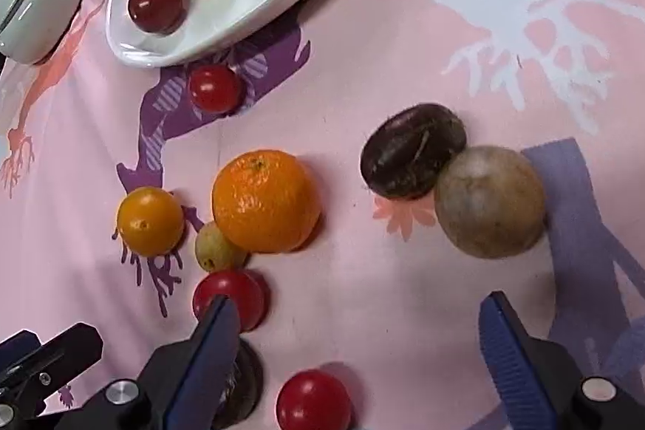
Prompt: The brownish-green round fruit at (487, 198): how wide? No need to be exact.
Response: around 4 cm

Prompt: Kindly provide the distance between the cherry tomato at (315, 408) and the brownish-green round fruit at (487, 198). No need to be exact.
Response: around 10 cm

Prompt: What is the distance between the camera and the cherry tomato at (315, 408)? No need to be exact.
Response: around 16 cm

